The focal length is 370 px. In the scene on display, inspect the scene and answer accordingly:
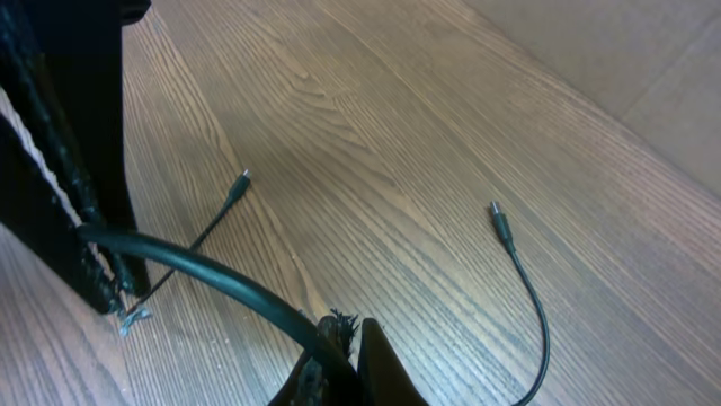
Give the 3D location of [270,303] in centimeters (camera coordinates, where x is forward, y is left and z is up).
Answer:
(6.8, 1.6, -1.9)

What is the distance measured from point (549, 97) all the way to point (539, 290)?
0.23 m

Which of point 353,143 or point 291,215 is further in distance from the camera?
point 353,143

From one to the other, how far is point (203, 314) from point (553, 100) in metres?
0.43

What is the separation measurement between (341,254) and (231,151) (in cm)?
17.1

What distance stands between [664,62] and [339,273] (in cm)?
36.4

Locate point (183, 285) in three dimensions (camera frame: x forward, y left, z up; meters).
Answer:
(0.327, 0.157, -0.076)

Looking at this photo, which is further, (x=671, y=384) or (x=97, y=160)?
(x=671, y=384)

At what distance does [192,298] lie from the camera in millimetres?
321

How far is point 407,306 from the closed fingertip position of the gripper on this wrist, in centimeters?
22.8

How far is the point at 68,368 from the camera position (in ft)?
0.97

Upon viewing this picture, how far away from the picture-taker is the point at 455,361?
0.29 m

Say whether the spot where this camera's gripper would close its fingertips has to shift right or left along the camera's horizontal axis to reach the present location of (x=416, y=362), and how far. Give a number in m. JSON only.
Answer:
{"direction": "right", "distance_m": 0.047}

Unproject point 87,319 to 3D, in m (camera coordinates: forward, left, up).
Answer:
(0.314, 0.234, -0.103)

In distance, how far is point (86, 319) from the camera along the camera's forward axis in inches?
12.36

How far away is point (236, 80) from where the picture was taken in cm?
45.1

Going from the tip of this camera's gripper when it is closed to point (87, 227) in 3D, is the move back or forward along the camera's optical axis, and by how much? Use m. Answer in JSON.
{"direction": "back", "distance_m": 0.019}

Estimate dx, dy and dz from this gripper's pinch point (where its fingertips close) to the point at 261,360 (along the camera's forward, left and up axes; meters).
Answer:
(0.200, 0.077, -0.094)

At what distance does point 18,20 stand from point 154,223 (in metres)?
0.33

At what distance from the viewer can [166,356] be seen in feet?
0.98

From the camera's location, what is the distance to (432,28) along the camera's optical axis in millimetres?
490

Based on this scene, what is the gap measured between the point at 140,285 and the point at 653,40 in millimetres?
452

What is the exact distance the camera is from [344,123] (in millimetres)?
413

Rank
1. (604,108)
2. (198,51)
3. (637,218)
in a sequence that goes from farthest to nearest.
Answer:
(198,51) > (604,108) > (637,218)

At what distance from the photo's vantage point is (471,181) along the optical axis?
0.37m

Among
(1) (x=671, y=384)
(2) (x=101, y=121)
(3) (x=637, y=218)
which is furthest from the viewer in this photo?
(3) (x=637, y=218)
